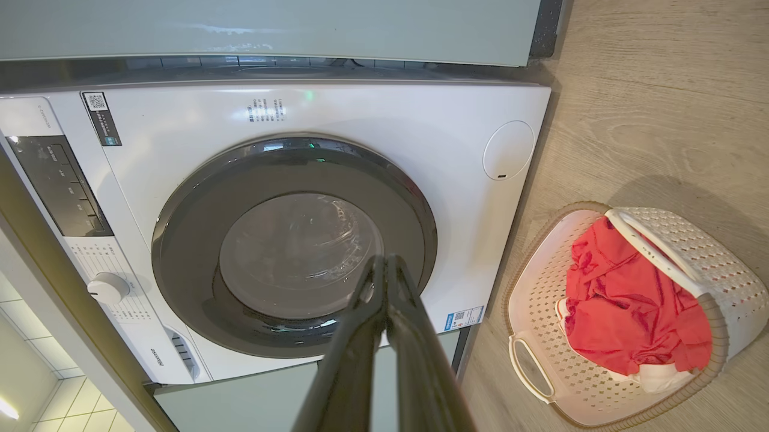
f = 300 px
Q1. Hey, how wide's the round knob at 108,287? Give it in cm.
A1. 5.3 cm

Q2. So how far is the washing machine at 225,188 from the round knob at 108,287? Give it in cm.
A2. 26.8 cm

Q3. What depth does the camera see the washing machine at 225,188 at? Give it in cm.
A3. 41.3 cm

